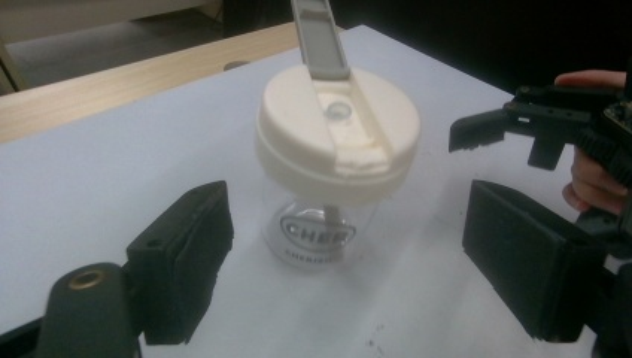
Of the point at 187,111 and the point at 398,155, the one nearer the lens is the point at 398,155.
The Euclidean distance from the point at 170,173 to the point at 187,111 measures 85 mm.
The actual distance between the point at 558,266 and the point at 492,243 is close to 19 mm.
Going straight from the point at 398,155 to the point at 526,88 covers 155 mm.
